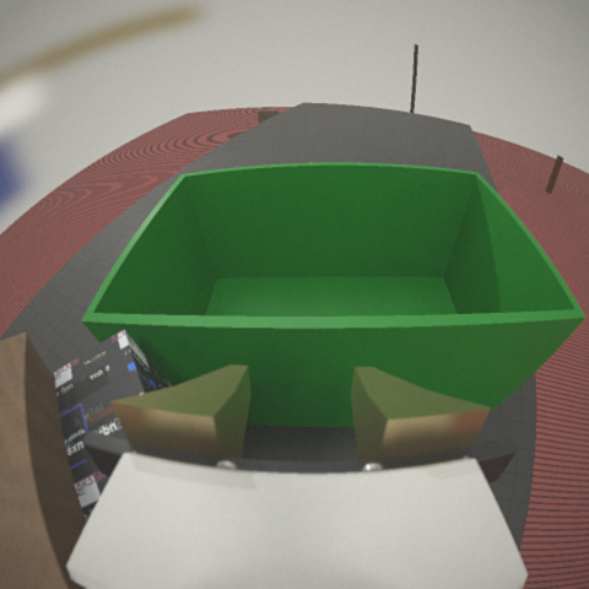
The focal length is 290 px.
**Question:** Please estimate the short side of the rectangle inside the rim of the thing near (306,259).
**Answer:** 205 millimeters

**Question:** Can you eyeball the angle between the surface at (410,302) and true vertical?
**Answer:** 90°

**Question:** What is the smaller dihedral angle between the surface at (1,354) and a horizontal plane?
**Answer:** 16°

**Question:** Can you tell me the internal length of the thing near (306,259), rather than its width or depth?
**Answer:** 341 millimeters

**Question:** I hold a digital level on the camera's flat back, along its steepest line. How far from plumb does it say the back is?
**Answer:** 47°

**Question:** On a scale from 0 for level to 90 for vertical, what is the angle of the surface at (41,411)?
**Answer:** 74°

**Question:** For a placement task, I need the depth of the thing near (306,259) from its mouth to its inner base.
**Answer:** 169 millimeters

